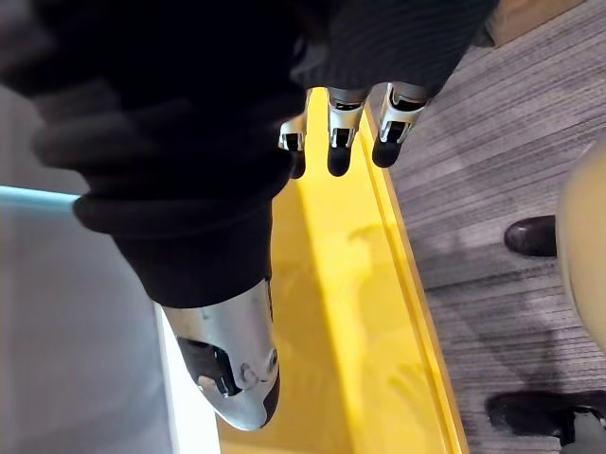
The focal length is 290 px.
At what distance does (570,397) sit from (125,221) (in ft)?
2.32

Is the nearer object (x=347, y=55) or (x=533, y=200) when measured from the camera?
(x=347, y=55)

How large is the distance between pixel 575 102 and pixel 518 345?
44.3cm

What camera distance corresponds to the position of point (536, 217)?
51.8 cm

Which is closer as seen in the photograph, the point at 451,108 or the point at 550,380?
the point at 550,380

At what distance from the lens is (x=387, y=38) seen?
5.8 centimetres

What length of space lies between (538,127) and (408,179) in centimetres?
23.7

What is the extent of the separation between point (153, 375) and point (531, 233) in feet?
3.25

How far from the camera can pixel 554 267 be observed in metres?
0.50

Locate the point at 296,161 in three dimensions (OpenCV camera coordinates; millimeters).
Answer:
(1, -42, 161)

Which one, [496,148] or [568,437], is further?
[496,148]

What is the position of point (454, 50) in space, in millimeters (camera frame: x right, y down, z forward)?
(36, -43, 66)

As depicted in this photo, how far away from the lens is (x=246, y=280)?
0.06 m

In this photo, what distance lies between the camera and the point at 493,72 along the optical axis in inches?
22.44

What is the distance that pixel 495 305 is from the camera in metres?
0.55

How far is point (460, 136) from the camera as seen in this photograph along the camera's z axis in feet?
1.95

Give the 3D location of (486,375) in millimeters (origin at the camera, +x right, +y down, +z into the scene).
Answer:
(363, 266, 547)

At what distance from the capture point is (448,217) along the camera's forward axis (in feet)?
1.97

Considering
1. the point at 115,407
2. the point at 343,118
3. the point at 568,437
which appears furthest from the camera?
the point at 115,407

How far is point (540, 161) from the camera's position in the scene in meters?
0.52

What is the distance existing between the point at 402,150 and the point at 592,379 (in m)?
0.54

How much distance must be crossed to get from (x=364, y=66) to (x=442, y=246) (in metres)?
0.61

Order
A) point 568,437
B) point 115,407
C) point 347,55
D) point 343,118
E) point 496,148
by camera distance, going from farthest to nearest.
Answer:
1. point 115,407
2. point 496,148
3. point 568,437
4. point 343,118
5. point 347,55
